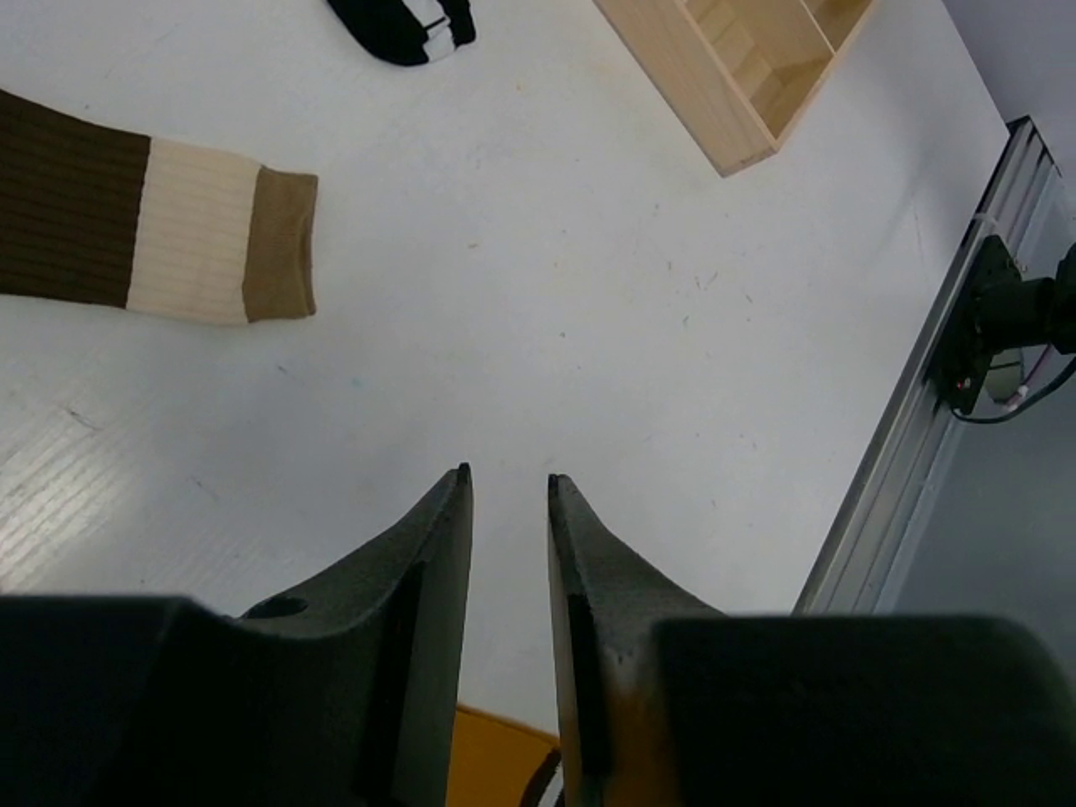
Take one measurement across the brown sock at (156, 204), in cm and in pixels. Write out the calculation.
Real span ~ 7.7 cm
Edge pixels: (142, 310), (166, 140)
Apparent span = sqrt((166 - 142)**2 + (310 - 140)**2) = 172 px
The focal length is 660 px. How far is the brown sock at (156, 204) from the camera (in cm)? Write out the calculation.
Depth = focal length * real span / apparent span = 660 * 7.7 / 172 = 29.5 cm
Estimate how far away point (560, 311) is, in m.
0.402
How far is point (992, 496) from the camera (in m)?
0.660
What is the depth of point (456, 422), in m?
0.363
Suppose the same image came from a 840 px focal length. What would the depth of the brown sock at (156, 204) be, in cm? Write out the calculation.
Depth = focal length * real span / apparent span = 840 * 7.7 / 172 = 37.6 cm
